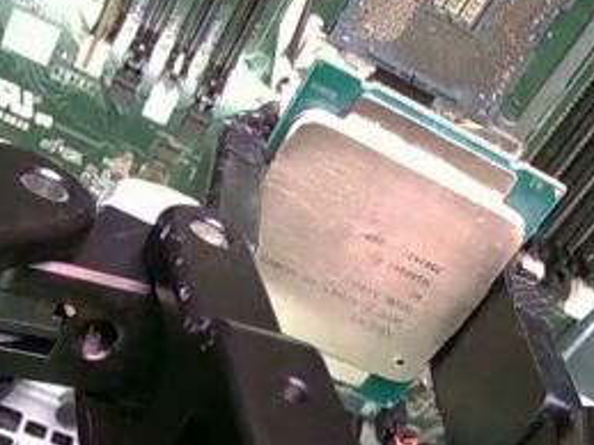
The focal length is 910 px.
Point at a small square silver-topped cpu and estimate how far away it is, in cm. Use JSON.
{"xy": [381, 219], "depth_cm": 14.4}
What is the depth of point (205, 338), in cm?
9.3
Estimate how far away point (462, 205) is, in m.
0.14
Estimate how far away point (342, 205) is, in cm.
14.2
